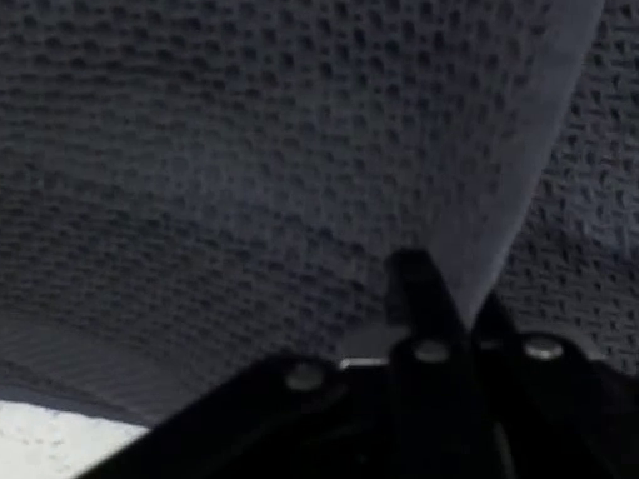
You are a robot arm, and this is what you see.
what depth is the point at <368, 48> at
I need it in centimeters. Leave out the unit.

18.0

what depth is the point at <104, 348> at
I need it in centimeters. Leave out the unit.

22.4

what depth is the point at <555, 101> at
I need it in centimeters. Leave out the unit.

17.0

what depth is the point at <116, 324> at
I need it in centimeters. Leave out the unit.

21.9

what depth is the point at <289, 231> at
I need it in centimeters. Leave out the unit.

19.8

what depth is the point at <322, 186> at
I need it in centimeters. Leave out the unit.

19.2

